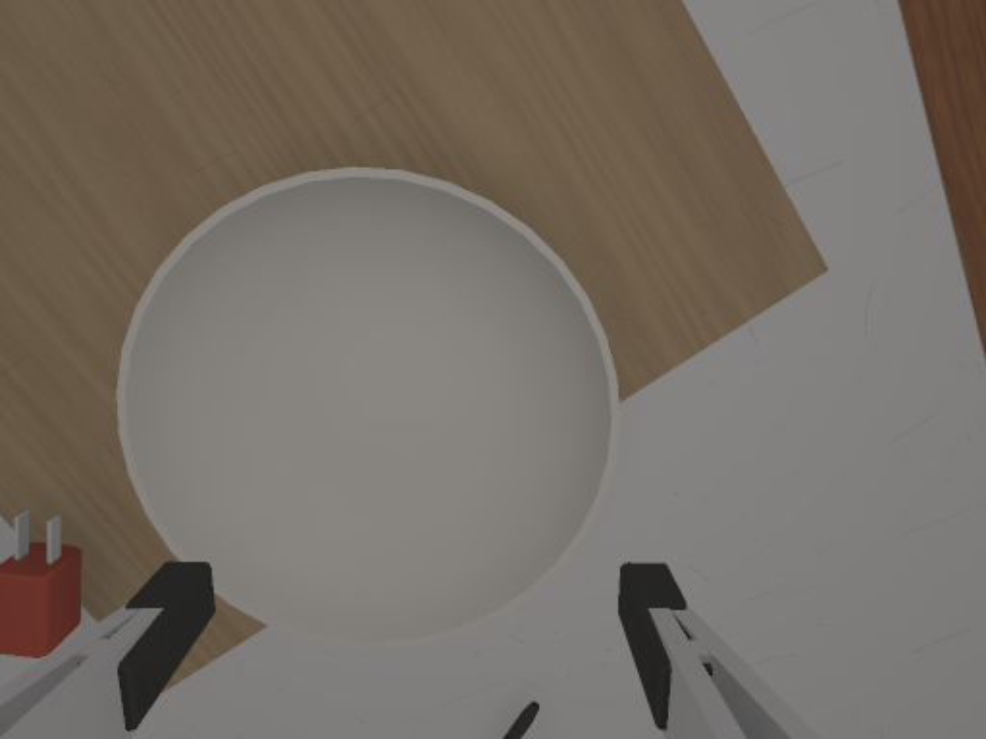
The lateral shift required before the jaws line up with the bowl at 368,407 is 0.037m left.
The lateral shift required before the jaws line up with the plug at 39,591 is 0.164m left.
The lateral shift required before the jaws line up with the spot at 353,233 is 0.038m left.
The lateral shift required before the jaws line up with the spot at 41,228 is 0.160m left.
